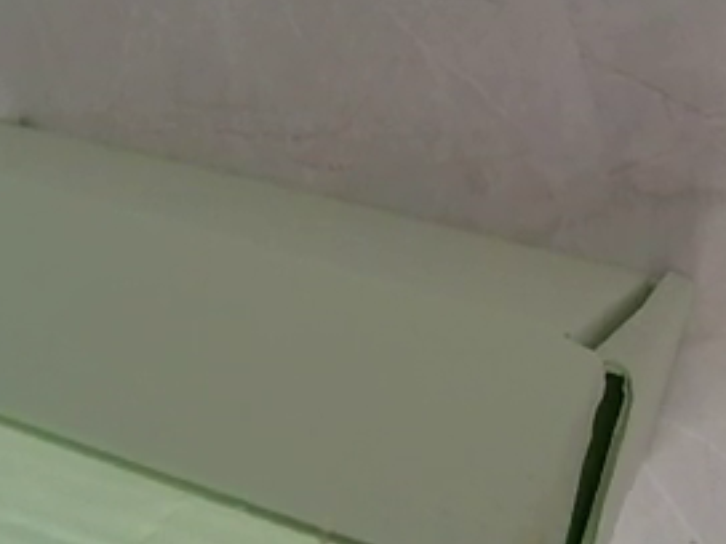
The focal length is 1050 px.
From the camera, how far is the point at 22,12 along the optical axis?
0.783 feet

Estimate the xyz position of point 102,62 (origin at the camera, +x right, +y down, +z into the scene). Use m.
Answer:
(-0.055, -0.045, 0.233)

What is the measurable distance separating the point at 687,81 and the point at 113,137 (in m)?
0.12

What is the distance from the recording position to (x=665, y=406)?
0.20 m

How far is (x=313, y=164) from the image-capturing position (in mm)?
220

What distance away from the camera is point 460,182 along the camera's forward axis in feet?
0.69

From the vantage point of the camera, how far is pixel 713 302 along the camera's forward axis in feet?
0.64

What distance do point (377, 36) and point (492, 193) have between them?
3.9cm

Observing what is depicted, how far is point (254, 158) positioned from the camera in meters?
0.22

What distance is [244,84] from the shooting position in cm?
22.3

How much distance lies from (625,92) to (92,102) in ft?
0.38

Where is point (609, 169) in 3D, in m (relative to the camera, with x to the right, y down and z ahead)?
(0.048, -0.020, 0.198)

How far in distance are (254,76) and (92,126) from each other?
0.04m

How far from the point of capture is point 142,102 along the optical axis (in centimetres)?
23.1

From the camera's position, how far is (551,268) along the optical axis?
194 mm

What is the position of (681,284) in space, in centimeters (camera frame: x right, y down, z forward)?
(6.1, 0.2, 19.4)
